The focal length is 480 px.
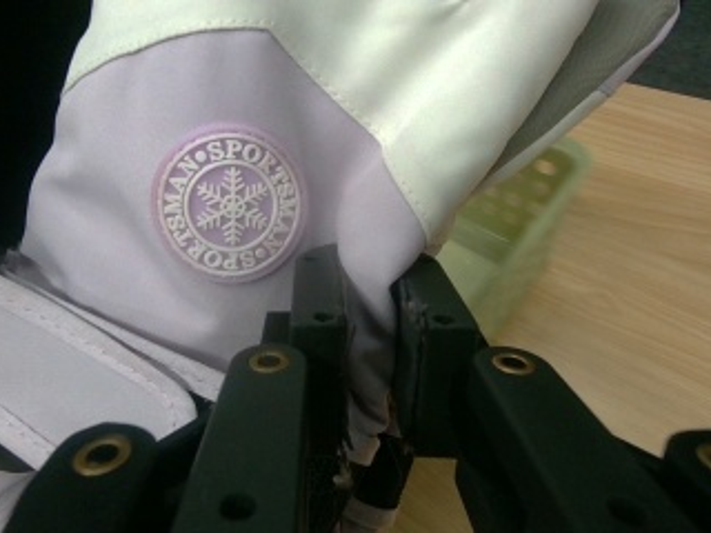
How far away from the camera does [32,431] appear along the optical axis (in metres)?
0.083

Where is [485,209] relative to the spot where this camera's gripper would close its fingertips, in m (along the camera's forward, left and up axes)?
(0.201, -0.082, 0.044)

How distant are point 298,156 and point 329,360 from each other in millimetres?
40

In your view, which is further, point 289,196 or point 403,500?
point 403,500

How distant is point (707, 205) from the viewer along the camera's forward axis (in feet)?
1.018

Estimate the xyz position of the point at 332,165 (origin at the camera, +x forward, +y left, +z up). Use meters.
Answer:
(0.095, 0.005, 0.020)

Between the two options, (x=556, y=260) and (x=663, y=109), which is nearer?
(x=556, y=260)

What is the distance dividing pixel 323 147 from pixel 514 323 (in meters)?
0.223

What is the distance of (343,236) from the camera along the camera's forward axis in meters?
0.098

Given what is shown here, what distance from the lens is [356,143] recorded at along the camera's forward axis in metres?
0.094

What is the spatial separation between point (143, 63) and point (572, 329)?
0.262 metres

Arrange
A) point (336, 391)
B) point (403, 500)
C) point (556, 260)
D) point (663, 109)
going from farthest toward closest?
point (663, 109), point (556, 260), point (403, 500), point (336, 391)

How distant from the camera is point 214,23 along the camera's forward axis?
82 millimetres

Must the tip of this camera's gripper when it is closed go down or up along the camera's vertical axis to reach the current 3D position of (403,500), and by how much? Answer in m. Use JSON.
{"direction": "down", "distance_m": 0.108}

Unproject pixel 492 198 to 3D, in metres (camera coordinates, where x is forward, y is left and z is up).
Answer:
(0.304, -0.083, 0.042)

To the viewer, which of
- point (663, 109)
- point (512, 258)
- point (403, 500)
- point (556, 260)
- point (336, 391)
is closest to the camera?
point (336, 391)

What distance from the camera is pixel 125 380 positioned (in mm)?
85

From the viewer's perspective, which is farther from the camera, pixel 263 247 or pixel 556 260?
pixel 556 260

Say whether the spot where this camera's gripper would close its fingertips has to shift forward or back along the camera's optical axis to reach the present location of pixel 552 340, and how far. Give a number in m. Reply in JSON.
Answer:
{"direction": "forward", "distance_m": 0.164}

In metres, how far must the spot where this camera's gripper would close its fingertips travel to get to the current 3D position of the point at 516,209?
0.210

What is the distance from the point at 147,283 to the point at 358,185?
0.153 feet

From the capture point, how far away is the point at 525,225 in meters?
0.298

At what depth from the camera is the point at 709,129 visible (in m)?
0.344

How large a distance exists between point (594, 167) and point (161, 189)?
0.326 m

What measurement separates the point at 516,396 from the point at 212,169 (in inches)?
2.53

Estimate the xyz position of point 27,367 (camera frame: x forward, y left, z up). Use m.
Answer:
(0.085, 0.062, -0.019)

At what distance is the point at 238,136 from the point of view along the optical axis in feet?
0.288
